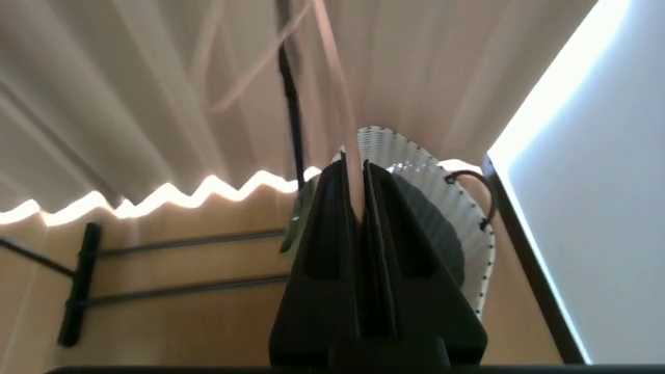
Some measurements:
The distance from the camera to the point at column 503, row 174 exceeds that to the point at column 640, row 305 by 0.405 metres.
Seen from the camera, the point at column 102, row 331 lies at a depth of 0.942 metres.
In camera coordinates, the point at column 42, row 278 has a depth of 1.005 metres.
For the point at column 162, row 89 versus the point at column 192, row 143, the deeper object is the point at column 192, row 143.
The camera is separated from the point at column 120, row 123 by 0.837 metres.
